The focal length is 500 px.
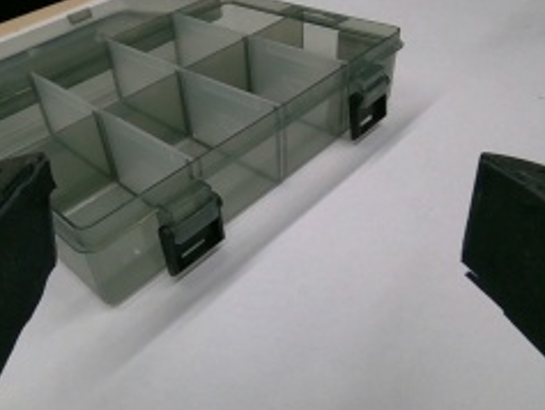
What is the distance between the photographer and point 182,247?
184 millimetres

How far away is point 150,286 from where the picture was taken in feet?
0.611

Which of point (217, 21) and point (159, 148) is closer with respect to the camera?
point (159, 148)

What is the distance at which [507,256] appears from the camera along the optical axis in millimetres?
92

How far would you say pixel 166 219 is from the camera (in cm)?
17.3

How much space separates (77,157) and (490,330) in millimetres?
181

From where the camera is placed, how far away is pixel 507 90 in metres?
0.290

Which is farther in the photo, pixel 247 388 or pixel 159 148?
pixel 159 148

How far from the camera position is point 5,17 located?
87.3 centimetres

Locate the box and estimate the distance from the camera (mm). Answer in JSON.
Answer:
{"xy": [187, 111], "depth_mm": 251}

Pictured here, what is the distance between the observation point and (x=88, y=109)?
216 mm

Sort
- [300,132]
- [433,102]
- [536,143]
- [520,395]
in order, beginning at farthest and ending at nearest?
[433,102]
[536,143]
[300,132]
[520,395]

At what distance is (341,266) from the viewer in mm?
193

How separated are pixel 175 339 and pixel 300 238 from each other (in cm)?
6.5

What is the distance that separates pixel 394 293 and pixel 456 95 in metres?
0.153

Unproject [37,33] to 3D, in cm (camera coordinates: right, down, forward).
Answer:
(-18.3, -13.4, 36.6)

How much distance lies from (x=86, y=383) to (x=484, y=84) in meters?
0.262

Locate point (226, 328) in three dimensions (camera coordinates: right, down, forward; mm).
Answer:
(-16, 42, 172)
